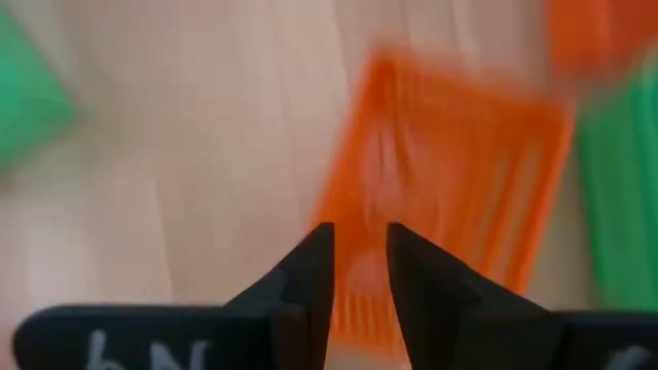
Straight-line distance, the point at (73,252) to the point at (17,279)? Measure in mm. 40mm
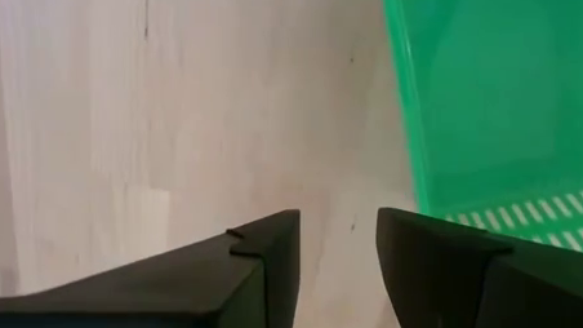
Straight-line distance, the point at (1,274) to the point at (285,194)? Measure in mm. 174mm
